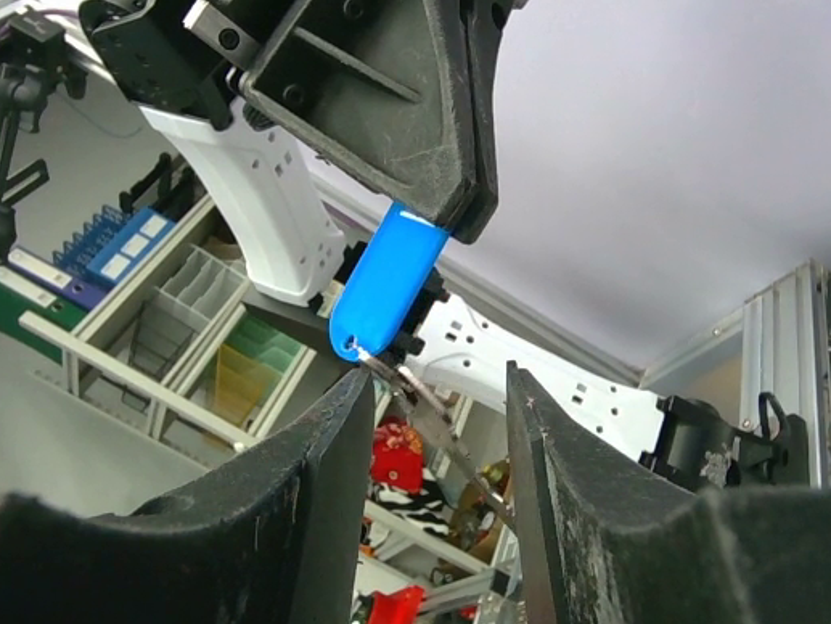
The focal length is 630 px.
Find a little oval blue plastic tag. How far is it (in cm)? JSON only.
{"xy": [399, 259], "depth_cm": 14.6}
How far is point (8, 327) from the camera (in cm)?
207.4
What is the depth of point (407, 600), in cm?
107.9
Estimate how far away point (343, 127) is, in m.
0.171
